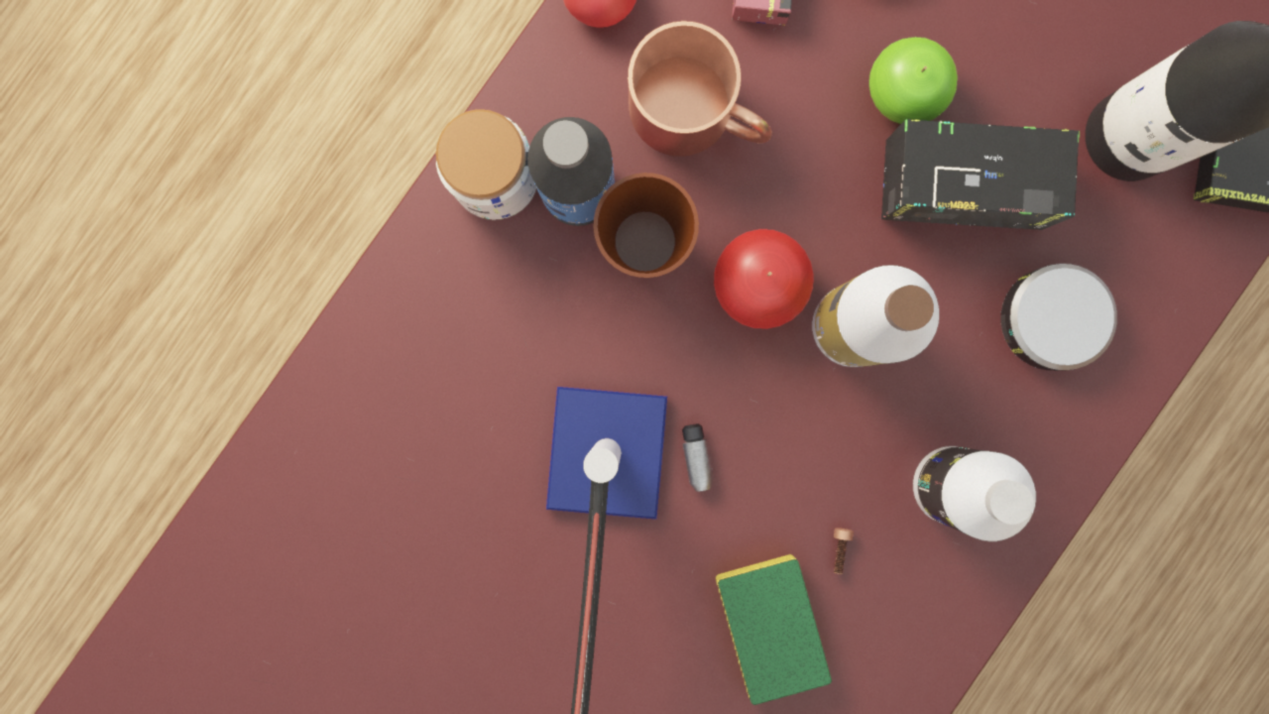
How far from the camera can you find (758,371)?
38.86 inches

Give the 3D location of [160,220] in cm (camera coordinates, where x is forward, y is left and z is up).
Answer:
(161.4, 63.9, 18.4)

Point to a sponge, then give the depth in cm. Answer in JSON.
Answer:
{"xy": [773, 629], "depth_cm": 94.9}

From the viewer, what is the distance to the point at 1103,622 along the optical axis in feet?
5.238

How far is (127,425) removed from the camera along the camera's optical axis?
160.6 cm

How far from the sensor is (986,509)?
0.841 metres

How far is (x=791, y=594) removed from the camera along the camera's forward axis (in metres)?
0.950

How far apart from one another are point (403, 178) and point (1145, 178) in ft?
3.177

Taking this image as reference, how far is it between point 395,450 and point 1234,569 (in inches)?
46.83

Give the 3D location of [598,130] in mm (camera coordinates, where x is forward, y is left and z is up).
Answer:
(861, 26, 163)

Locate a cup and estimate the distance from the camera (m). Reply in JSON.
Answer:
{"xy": [645, 225], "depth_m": 0.987}

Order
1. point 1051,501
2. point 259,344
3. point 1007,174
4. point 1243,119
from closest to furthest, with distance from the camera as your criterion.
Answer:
point 1243,119 → point 1007,174 → point 1051,501 → point 259,344

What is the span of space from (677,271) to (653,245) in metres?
0.029

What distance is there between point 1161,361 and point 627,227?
454 millimetres

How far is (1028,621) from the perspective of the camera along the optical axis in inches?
62.87

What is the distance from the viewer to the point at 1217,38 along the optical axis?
795 millimetres

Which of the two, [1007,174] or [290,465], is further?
[290,465]

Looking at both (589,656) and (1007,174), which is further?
(1007,174)

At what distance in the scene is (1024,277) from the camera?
97.2 centimetres
